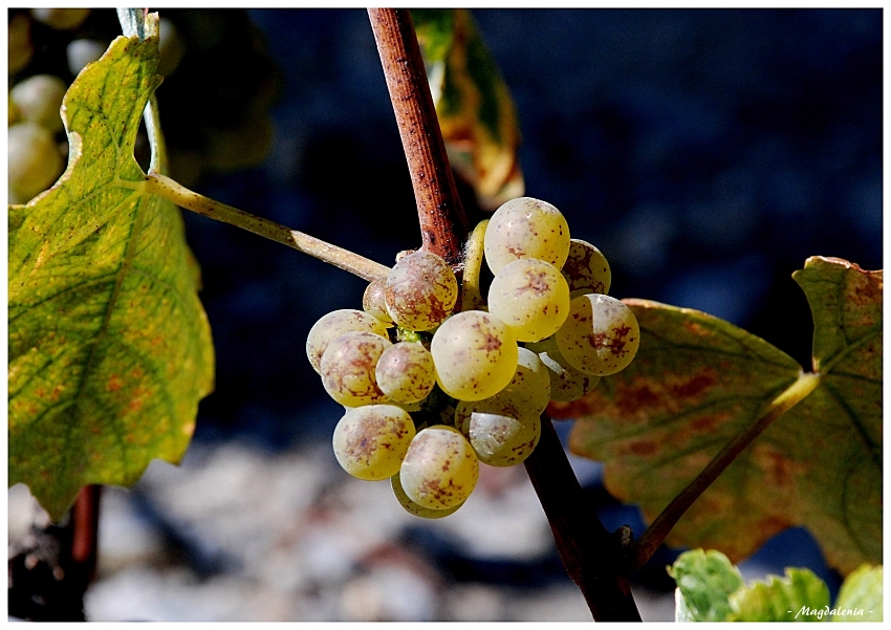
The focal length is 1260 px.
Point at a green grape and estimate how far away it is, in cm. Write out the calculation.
Location: (474, 355)
Edges: (470, 399), (478, 310)
Apparent span = √((478 - 470)² + (399 - 310)²) = 89 px
Real span ≈ 1.3 cm
Distance = focal length · real span / apparent span = 1260 · 1.3 / 89 = 18.4 cm
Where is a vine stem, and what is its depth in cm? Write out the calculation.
Location: (448, 239)
Edges: (372, 8), (615, 621)
Apparent span = √((615 - 372)² + (621 - 8)²) = 659 px
Real span ≈ 10.4 cm
Distance = focal length · real span / apparent span = 1260 · 10.4 / 659 = 19.9 cm
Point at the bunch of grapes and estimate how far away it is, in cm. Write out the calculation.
Location: (470, 357)
Edges: (338, 455), (605, 260)
Apparent span = √((605 - 338)² + (455 - 260)²) = 331 px
Real span ≈ 5.0 cm
Distance = focal length · real span / apparent span = 1260 · 5.0 / 331 = 19.0 cm
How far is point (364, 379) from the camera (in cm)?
19.1
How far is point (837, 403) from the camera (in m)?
0.274
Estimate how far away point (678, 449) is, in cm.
29.5
